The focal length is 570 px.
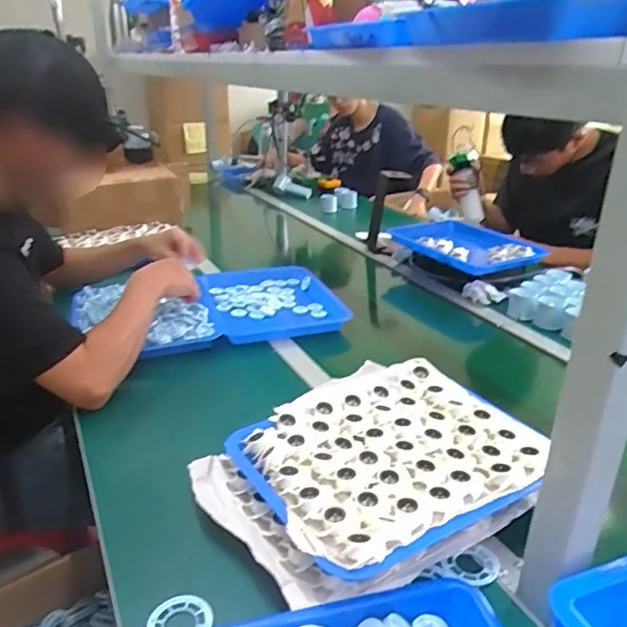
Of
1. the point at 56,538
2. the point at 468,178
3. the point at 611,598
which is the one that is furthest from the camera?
the point at 468,178

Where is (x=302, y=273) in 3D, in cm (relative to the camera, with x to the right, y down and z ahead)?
(-2.6, -9.5, 135.3)

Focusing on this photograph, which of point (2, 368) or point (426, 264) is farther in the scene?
point (426, 264)

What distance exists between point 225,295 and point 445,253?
530mm

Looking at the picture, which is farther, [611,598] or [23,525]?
[23,525]

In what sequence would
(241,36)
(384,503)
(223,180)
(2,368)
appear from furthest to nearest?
(223,180)
(241,36)
(2,368)
(384,503)

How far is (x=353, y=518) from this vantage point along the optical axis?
0.543 meters

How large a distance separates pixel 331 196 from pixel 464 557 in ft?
5.129

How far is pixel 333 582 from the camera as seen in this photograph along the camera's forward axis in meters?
0.528

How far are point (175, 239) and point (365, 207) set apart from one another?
1.091 metres

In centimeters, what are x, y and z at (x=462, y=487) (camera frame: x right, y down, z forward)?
(15.5, 18.0, 58.6)

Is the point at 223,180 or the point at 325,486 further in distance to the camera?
the point at 223,180

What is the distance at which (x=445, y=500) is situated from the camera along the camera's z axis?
22.26 inches

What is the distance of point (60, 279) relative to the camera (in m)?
1.281

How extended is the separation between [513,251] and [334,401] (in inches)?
30.97

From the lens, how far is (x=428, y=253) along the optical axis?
1.384 meters

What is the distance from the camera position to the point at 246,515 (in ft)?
2.016

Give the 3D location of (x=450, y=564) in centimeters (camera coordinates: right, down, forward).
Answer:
(14.1, 25.8, 58.2)

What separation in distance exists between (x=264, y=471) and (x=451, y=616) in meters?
0.236

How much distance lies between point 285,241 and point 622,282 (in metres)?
1.987

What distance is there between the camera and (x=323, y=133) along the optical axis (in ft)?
8.615

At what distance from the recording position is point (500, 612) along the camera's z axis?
1.766ft

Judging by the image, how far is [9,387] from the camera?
3.188 feet
